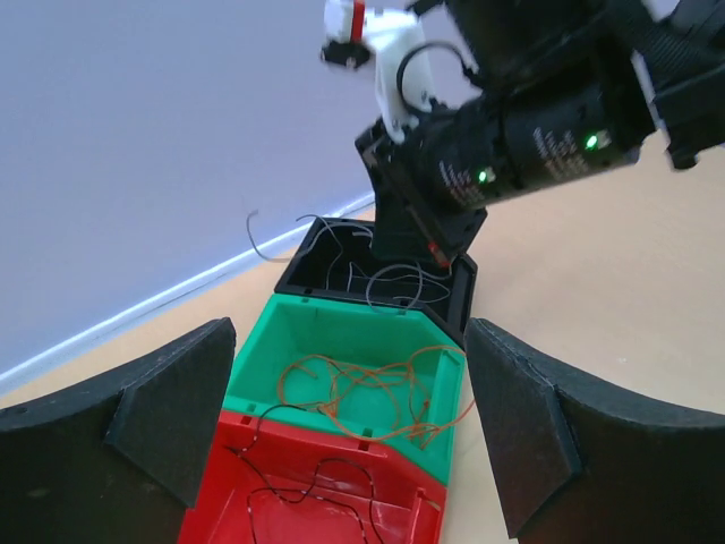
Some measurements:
Please report the distance between the lens and pixel 141,312. (in cm) Return JSON.
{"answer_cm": 53.1}
Guess how far pixel 34,457 is from the lens. (in cm) Return JSON.
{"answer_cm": 6.1}
How far away does pixel 152,461 sit from the point where this was shot (cm)? Return JSON.
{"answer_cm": 9.4}
nearer the camera? pixel 458,427 or pixel 696,83
Return JSON.
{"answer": "pixel 696,83"}
